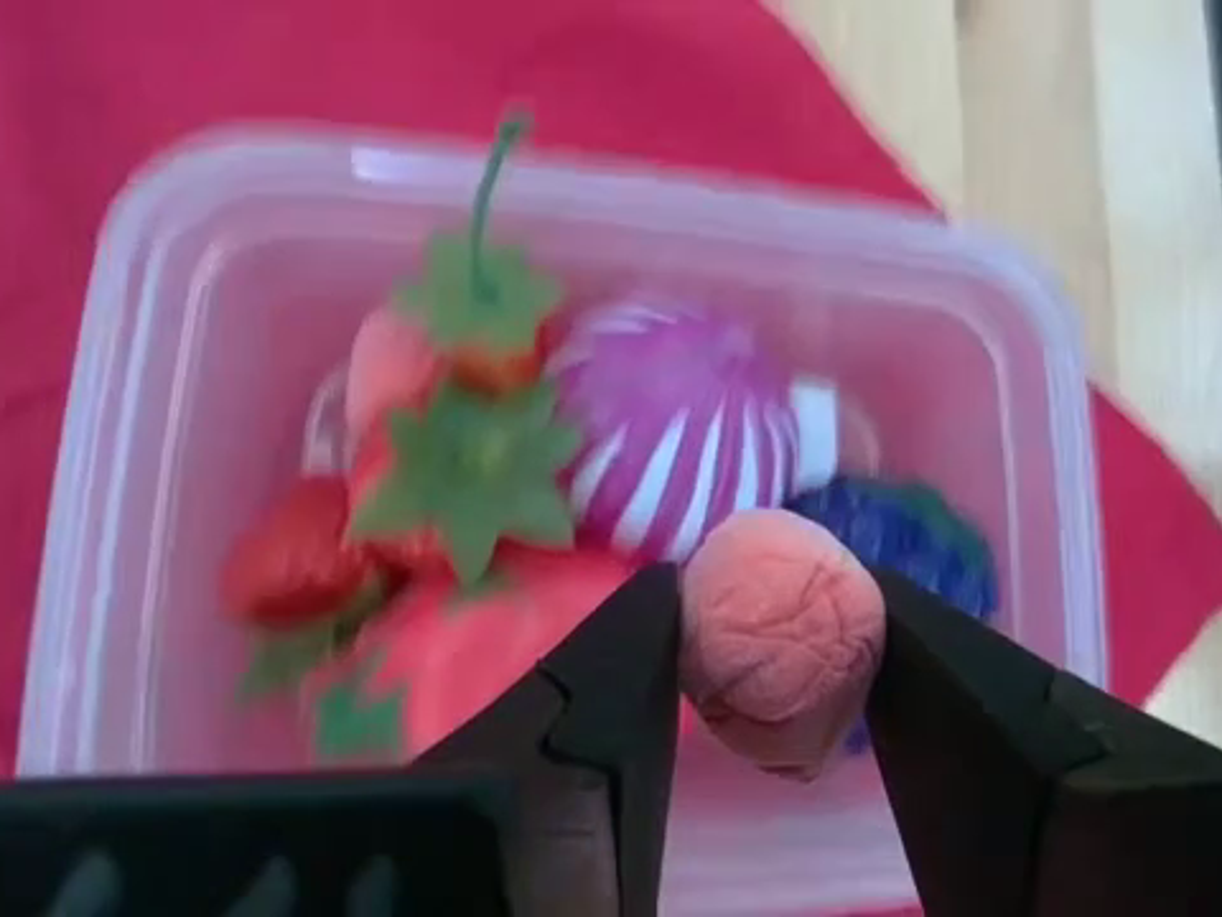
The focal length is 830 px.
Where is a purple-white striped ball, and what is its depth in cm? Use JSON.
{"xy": [673, 385], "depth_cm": 14.9}
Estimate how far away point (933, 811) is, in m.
0.081
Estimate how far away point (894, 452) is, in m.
0.201
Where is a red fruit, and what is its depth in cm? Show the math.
Position in the image: (294, 571)
Endpoints: (272, 504), (310, 621)
Span in pixels = sqrt((310 - 272)**2 + (621 - 504)**2) = 123 px
Real span ~ 2.2 cm
Distance from the camera = focal length * real span / span in pixels = 830 * 2.2 / 123 = 14.8 cm
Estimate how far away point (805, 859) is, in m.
0.139
